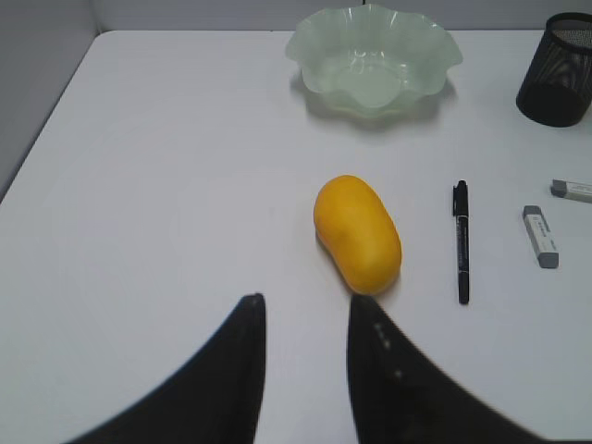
In a left-right flipped copy of this picture, which side would the mango be on relative to the grey-and-white eraser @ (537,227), left or right?
A) left B) right
B) right
If the grey-and-white eraser and the mango exchange spots in this image, where does the mango sit relative to the grey-and-white eraser, left or right?
A) left B) right
B) right
